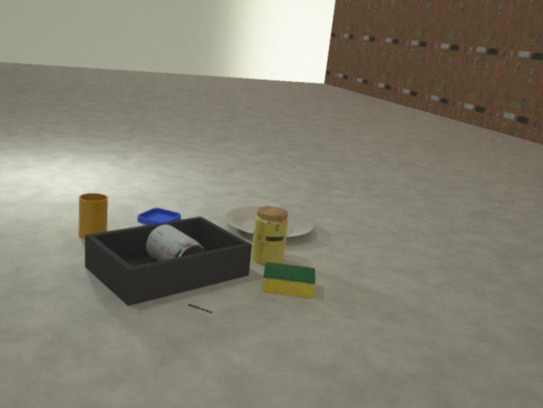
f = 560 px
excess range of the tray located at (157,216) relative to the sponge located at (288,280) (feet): 1.2
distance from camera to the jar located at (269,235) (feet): 4.3
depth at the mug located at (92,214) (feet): 4.4
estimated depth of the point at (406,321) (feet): 3.8
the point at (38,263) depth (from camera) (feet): 3.9
